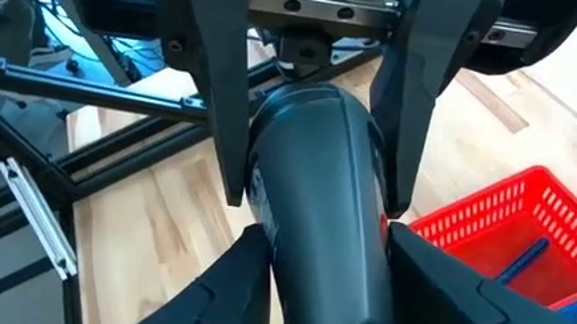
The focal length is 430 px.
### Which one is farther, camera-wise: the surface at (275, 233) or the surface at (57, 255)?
surface at (57, 255)

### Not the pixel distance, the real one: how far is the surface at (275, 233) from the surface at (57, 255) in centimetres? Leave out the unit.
49.9

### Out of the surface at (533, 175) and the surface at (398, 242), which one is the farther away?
surface at (533, 175)

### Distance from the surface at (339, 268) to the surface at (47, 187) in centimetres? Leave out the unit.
55.3

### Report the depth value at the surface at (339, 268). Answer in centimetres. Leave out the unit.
7.9

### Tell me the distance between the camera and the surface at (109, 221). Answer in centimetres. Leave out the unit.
54.3

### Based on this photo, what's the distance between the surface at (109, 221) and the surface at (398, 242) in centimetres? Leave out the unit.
51.8

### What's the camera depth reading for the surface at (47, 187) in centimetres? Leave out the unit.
53.8

